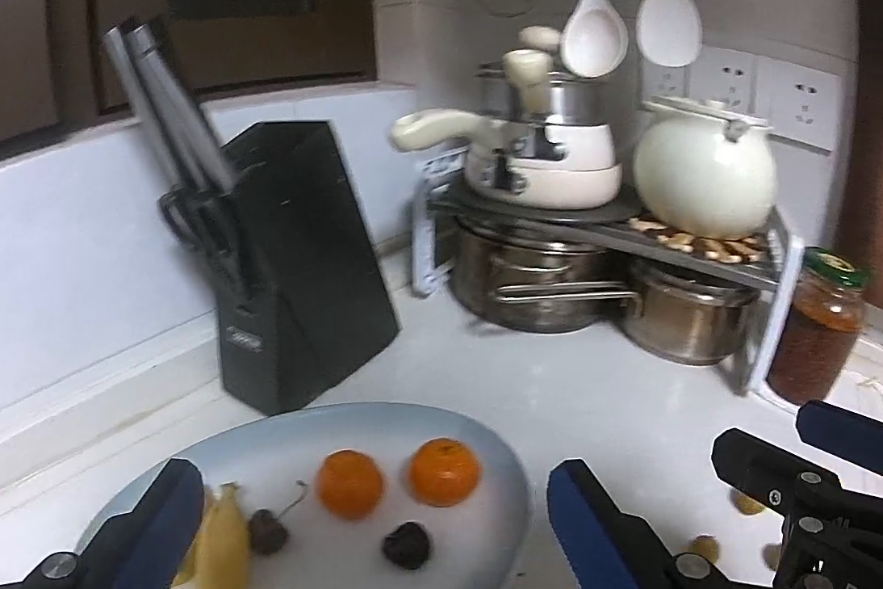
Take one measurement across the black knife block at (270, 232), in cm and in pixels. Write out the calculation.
Actual size: about 23.1 cm
Endpoints: (239, 135), (323, 392)
Size in the image = sqrt((323 - 239)^2 + (392 - 135)^2) = 270 px
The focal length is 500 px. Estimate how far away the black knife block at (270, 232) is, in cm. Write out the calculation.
Depth = focal length * actual size / size in the image = 500 * 23.1 / 270 = 42.8 cm
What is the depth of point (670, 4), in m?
0.349
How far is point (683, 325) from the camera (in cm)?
43.2
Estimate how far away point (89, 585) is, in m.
0.064
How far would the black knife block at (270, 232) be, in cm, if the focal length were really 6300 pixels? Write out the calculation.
Depth = focal length * actual size / size in the image = 6300 * 23.1 / 270 = 539.0 cm
